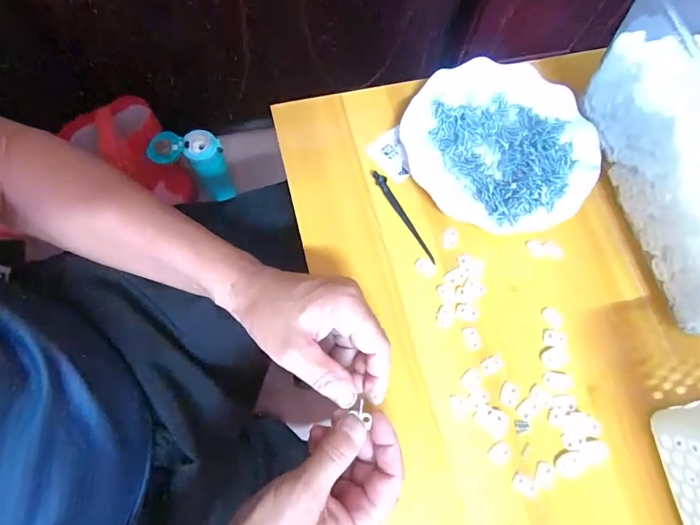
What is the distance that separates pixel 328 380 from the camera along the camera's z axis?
0.275m

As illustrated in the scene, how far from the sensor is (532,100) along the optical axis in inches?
16.11

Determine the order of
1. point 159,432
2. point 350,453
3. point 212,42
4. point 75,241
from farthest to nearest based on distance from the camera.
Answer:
1. point 212,42
2. point 159,432
3. point 75,241
4. point 350,453

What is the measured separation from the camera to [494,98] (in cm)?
41.2

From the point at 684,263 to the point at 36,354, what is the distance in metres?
0.509

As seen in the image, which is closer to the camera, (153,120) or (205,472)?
(205,472)

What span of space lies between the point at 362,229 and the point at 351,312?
121 millimetres

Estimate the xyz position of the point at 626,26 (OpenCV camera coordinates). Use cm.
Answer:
(23.2, -19.8, 33.6)

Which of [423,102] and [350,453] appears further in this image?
[423,102]

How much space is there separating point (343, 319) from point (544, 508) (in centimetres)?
22.3

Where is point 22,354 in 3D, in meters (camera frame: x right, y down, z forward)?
(-0.226, 0.064, 0.276)

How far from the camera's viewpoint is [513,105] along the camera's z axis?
0.412 metres

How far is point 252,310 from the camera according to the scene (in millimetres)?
282

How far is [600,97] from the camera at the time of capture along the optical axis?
374 mm

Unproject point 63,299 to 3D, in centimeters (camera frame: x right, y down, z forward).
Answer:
(-26.2, 3.4, 36.6)

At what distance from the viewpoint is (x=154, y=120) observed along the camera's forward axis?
2.330 feet

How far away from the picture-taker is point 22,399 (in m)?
0.261

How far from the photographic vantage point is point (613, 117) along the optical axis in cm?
36.2

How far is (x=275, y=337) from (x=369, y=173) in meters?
0.197

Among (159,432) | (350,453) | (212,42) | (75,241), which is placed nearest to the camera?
(350,453)

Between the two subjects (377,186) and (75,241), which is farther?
(377,186)

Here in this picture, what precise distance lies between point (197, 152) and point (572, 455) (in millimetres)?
698

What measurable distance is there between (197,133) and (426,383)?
23.96 inches
